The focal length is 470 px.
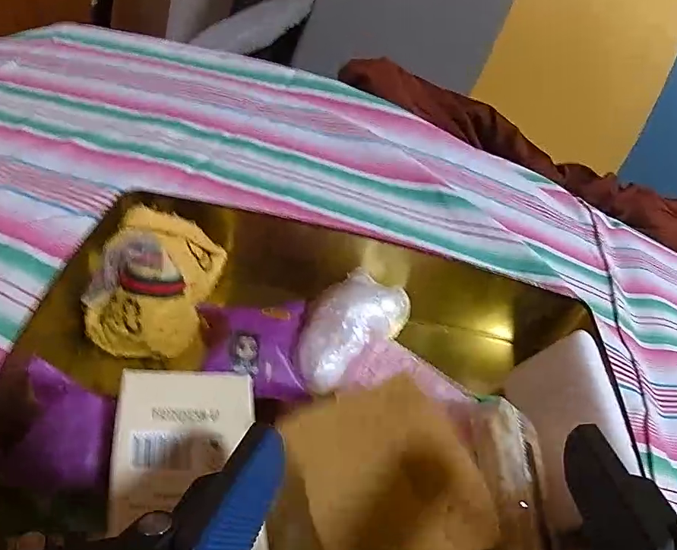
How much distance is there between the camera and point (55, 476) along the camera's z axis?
0.456ft

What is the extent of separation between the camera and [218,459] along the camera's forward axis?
140mm

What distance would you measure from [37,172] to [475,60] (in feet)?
2.675

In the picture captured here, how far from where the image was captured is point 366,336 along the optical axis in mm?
218

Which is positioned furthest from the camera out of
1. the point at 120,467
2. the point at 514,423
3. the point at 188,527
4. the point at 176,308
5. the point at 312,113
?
the point at 312,113

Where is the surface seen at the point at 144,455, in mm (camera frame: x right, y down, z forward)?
(-65, 56, 135)

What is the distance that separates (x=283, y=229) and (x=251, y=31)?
1.714 feet

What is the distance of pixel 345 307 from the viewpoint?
0.732 ft

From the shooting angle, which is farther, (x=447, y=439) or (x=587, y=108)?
(x=587, y=108)

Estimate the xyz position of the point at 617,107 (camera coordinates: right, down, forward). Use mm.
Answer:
(570, -368, 814)

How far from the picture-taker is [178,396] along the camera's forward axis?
0.507 feet

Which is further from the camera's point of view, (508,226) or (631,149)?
(631,149)

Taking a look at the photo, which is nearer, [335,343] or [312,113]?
[335,343]

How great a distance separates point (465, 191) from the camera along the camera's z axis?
386 mm

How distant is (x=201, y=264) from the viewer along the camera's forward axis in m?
0.228

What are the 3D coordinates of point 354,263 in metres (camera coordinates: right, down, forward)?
(0.008, -0.006, 0.250)

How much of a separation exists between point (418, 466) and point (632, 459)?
0.113 m

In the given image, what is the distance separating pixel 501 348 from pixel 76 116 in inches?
15.43

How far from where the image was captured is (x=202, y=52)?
1.563ft

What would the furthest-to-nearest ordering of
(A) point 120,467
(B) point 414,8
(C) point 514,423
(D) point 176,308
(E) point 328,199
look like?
(B) point 414,8 → (E) point 328,199 → (D) point 176,308 → (C) point 514,423 → (A) point 120,467

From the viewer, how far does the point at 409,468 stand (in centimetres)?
13.6

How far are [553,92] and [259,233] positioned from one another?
32.77 inches

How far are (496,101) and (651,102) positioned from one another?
1.150 feet
